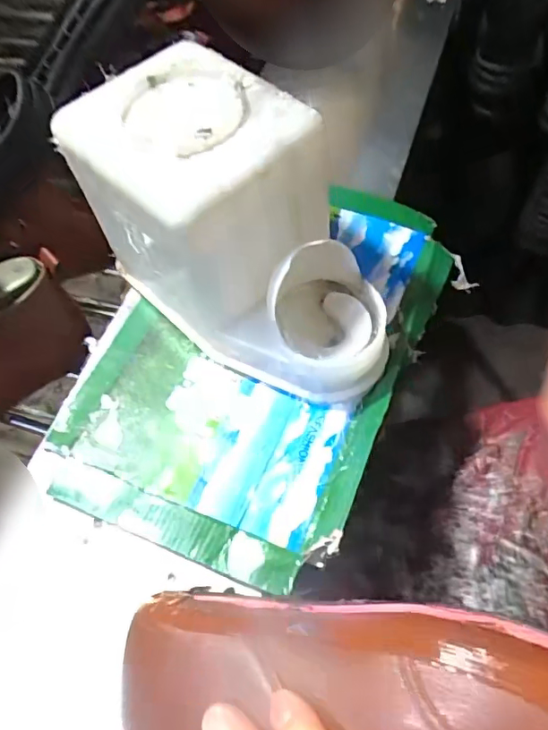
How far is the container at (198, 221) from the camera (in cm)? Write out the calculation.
Opposite edges: (170, 45), (349, 403)
True size ≈ 29.4 cm
Apparent size = √((349 - 170)² + (403 - 45)²) = 400 px
Focal length ≈ 530 px
Distance = focal length × true size / apparent size = 530 × 29.4 / 400 = 39.0 cm
